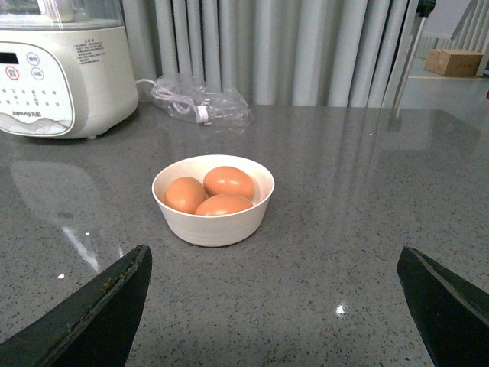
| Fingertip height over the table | 12.3 cm. |
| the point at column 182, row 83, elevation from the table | 5.3 cm. |
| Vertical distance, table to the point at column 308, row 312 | 0.0 cm. |
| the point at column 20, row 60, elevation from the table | 12.9 cm. |
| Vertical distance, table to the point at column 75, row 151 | 0.0 cm. |
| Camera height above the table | 19.4 cm. |
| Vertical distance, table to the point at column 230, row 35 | 14.3 cm. |
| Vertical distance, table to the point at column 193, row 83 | 5.3 cm. |
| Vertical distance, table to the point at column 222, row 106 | 3.1 cm. |
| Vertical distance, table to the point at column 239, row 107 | 2.7 cm. |
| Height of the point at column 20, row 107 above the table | 6.4 cm. |
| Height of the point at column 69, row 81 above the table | 10.3 cm. |
